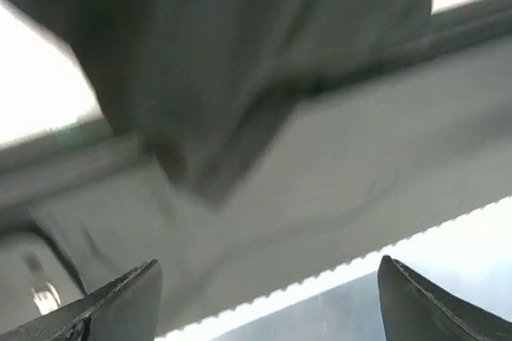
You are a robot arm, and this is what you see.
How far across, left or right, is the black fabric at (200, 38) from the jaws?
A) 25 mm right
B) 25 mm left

B

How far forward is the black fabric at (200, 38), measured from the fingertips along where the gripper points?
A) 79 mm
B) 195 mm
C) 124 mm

A

